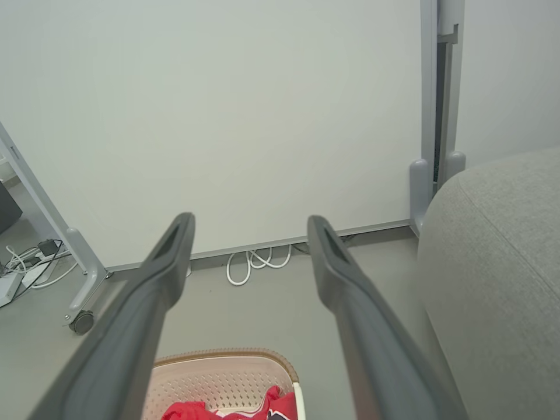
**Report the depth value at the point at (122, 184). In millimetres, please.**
about 702 millimetres

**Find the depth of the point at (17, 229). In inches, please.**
about 60.9 inches

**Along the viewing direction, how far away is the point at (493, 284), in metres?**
about 0.290 metres

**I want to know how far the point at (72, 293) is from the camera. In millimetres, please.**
about 911 millimetres

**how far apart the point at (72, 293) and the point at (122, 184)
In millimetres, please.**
about 511 millimetres

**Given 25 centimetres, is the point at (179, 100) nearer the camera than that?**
no

